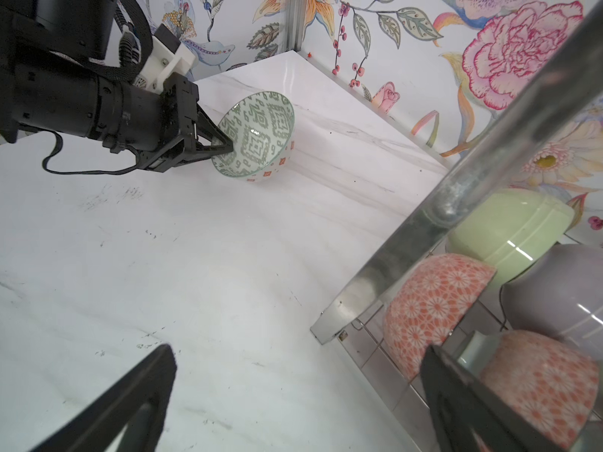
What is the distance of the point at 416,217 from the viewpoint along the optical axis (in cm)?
13.8

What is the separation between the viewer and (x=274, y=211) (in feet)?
1.163

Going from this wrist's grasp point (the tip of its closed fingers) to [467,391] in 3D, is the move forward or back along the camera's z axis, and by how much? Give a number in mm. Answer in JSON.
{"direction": "back", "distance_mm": 23}

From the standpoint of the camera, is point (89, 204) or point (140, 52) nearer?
point (140, 52)

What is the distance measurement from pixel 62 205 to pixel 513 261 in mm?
501

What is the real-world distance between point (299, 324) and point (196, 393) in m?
0.115

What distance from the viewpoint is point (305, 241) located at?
1.109 ft

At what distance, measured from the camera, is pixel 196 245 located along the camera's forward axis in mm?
314

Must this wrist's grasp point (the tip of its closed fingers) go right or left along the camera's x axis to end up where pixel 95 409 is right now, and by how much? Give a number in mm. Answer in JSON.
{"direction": "left", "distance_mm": 50}

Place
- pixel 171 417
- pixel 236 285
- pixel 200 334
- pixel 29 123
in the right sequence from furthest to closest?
pixel 236 285
pixel 200 334
pixel 171 417
pixel 29 123

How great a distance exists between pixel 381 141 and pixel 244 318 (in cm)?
36.6

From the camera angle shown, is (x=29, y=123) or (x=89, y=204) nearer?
(x=29, y=123)

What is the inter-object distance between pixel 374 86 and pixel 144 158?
0.467 meters

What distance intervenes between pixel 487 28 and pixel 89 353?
0.624 m

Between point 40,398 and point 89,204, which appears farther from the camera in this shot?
point 89,204

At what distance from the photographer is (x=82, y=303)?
265 mm

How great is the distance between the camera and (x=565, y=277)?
0.224 meters

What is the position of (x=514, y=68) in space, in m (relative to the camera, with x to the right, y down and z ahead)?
(0.309, -0.214, 0.362)

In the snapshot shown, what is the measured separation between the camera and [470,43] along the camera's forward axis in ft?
1.255

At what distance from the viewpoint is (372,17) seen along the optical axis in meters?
0.462

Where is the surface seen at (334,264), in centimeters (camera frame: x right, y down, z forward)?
(4.2, 4.6, 32.8)

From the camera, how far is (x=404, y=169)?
0.432m

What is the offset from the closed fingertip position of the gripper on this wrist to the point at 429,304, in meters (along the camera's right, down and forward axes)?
(0.096, 0.007, 0.092)

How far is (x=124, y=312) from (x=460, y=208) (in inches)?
12.42

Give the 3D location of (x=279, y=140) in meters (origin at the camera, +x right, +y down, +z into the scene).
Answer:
(-0.031, -0.112, 0.348)

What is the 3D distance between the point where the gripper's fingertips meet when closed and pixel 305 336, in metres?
0.197

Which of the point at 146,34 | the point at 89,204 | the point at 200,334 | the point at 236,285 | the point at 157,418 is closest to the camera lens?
the point at 157,418
